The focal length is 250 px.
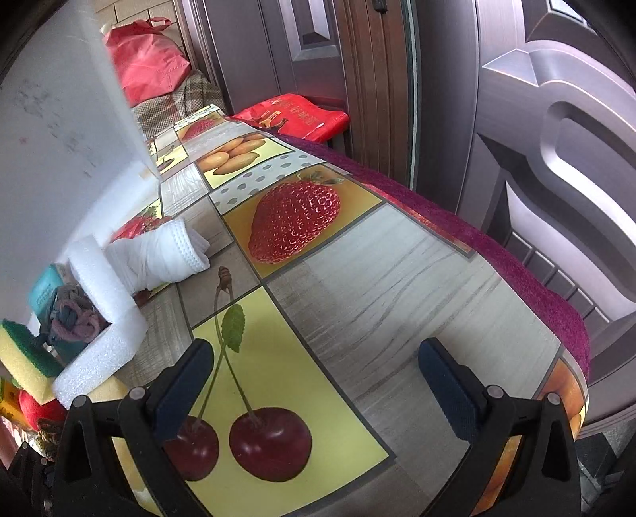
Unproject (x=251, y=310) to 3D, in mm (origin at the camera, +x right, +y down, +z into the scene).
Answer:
(-37, 24, 138)

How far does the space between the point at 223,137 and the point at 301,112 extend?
1.141 ft

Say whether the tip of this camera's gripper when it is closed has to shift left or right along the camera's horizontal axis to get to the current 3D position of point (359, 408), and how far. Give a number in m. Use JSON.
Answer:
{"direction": "right", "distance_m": 0.019}

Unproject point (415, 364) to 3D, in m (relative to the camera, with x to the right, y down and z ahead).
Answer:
(0.048, 0.046, 0.104)

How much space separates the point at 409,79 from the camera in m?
0.223

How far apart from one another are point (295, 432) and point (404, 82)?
36.2cm

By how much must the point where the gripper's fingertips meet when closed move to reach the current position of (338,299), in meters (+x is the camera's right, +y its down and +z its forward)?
(0.011, -0.020, 0.003)

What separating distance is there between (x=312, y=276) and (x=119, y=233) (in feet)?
0.853

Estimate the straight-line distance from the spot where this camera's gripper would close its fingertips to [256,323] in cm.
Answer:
3.5

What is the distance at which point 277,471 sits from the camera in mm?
82

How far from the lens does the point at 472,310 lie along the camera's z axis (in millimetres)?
110

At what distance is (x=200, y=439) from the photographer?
0.306 feet

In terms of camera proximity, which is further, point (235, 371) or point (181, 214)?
point (181, 214)

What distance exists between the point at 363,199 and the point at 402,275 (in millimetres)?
70

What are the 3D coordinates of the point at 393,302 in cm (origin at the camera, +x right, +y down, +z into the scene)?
(4.1, 1.8, 12.5)

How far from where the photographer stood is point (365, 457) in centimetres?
8.3

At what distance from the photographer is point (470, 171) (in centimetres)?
34.9

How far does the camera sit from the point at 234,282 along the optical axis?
0.152m

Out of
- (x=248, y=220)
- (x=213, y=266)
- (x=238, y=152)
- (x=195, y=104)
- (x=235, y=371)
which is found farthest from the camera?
(x=195, y=104)

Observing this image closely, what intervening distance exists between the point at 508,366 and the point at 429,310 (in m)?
0.056

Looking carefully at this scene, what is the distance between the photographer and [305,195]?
0.615 ft

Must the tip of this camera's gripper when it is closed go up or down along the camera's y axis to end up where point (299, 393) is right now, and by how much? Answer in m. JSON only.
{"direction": "down", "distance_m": 0.023}

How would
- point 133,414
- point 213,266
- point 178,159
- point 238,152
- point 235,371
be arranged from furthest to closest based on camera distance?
1. point 178,159
2. point 238,152
3. point 213,266
4. point 235,371
5. point 133,414

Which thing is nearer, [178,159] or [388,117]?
[388,117]

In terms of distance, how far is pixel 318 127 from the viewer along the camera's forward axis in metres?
0.525

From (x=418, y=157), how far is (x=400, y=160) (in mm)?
30

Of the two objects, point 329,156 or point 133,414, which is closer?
point 133,414
